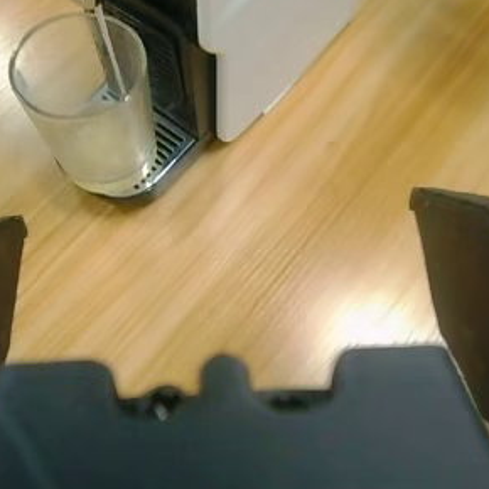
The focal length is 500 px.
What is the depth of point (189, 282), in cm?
33.5
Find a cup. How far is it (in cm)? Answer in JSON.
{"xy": [115, 117], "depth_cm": 26.4}
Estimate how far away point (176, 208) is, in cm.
35.7
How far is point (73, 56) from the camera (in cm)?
30.1
